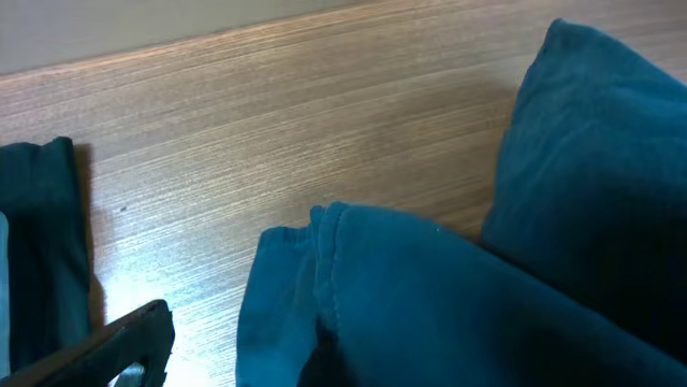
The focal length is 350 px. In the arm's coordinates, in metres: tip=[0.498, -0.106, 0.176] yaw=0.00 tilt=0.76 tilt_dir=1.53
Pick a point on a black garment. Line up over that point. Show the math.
Black garment: pixel (41, 209)
Going straight down, the gripper lands at: (332, 307)
Offset right in the image ≈ -0.226 m
Offset up in the image ≈ 0.070 m
Image right, in the arm's axes = (cos(yaw), sin(yaw)) = (cos(0.00), sin(0.00)) = (1.000, 0.000)
Image up, in the arm's axes = (-sin(yaw), cos(yaw)) = (0.000, 1.000)
Move = offset right · image right + offset up · image up = -0.226 · (1.000, 0.000) + 0.070 · (0.000, 1.000) = (-0.226, 0.070) m
New position = tip + move = (0.498, -0.106) + (-0.226, 0.070) = (0.272, -0.036) m
Length of the move = √((-0.226)² + 0.070²) = 0.237 m
Lined up to begin with (within 0.02 m)? 0.237 ≥ 0.02, so no
